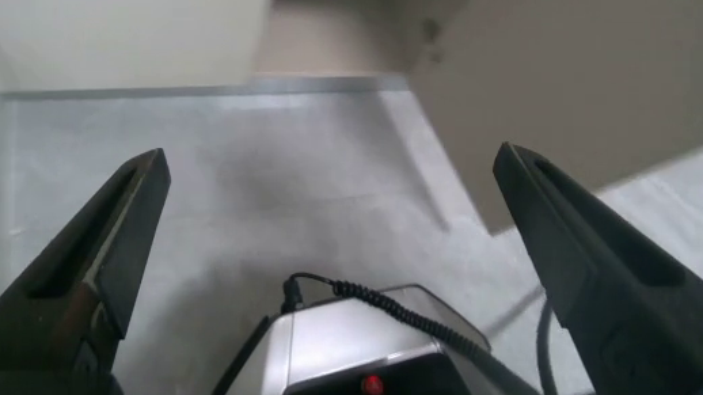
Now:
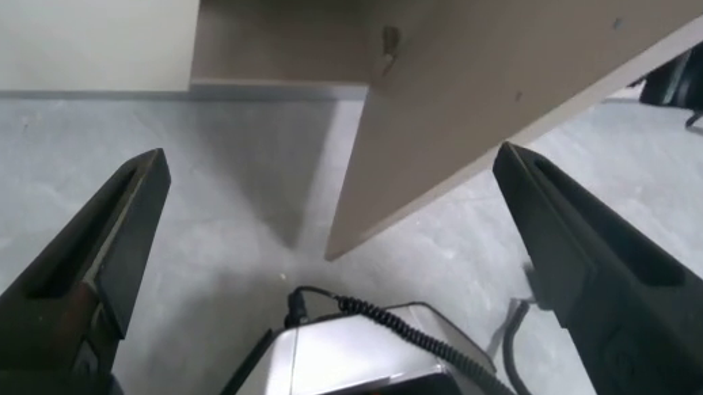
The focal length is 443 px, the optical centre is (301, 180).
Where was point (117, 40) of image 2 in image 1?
[190, 39]
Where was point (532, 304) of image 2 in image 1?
hidden
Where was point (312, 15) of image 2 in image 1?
[354, 9]
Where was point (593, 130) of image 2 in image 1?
hidden
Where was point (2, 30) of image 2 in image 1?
[89, 34]
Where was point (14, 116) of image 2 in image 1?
[81, 113]
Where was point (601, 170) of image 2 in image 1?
hidden
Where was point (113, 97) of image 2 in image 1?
[170, 92]
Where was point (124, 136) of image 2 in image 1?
[182, 130]
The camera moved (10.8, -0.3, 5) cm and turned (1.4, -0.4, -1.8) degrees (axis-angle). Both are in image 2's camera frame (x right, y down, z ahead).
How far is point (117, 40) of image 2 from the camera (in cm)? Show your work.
Match in image 1: (190, 39)
Lens distortion: small
With the camera's turn undone = (190, 39) rotated by (-1.4, 0.4, 1.8) degrees = (198, 48)
Shift in x = 198 − 117 = 81 px
Pixels from centre = 198 − 301 = -103 px
Depth = (focal length × move right − pixels from centre × move ahead) / shift = (443 × 10.8 − (-103) × 5) / 81 = (4784.4 − (-515)) / 81 = 5299.4 / 81 = 65.4 cm
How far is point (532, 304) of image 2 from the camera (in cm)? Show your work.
Match in image 1: hidden, so can't triangulate
Depth ≈ 97.4 cm
